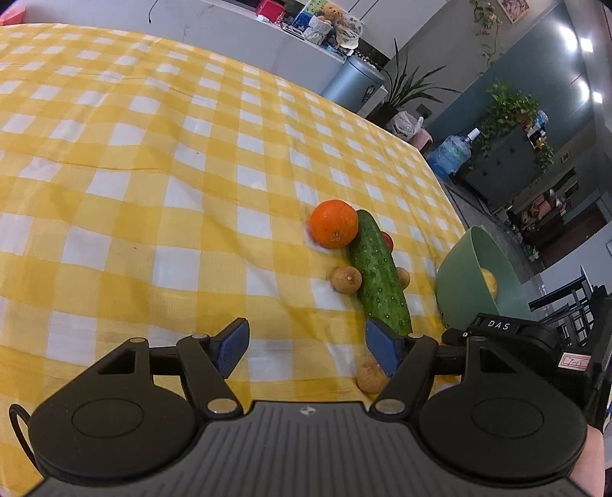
| real distance point (266, 63) to point (463, 180) | 88.5 inches |
| point (119, 73) observed depth | 8.7 inches |
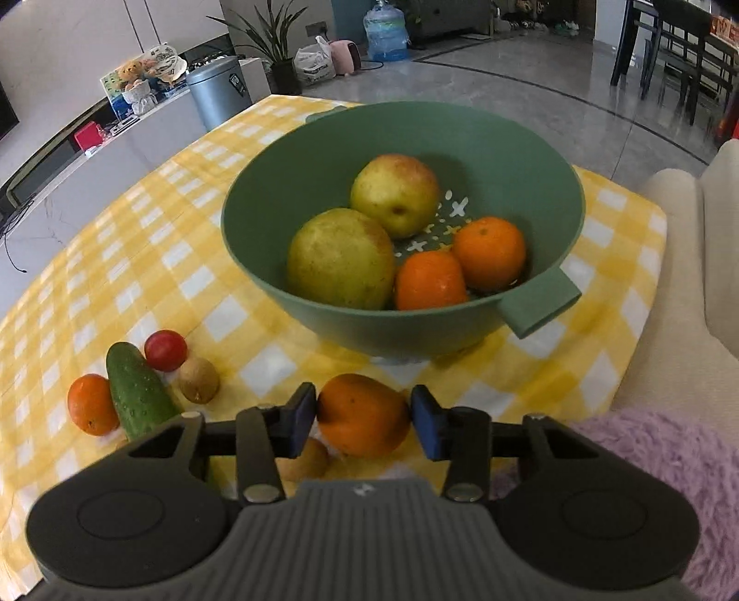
| real distance point (459, 92) to point (521, 324) | 66.6 inches |
| point (282, 373) observed depth | 7.7 inches |
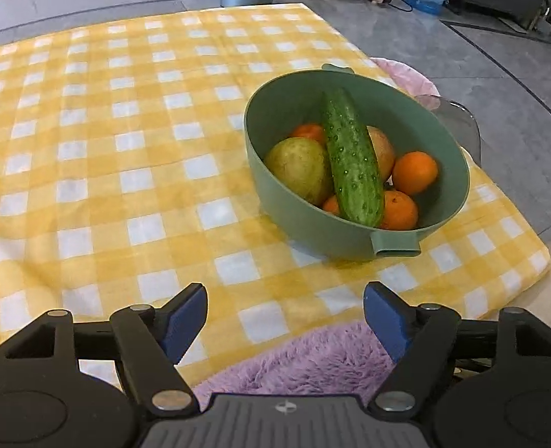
| real distance point (101, 54) to point (280, 81) | 11.4 inches |
| point (456, 5) observed depth | 81.4 inches |
